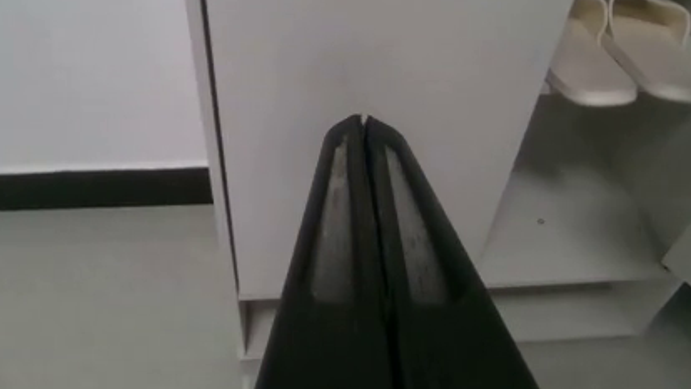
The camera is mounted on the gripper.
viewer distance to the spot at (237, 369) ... 603mm
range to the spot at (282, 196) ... 413mm
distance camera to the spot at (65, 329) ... 614mm
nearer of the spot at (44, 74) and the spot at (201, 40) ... the spot at (201, 40)
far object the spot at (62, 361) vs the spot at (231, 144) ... the spot at (62, 361)
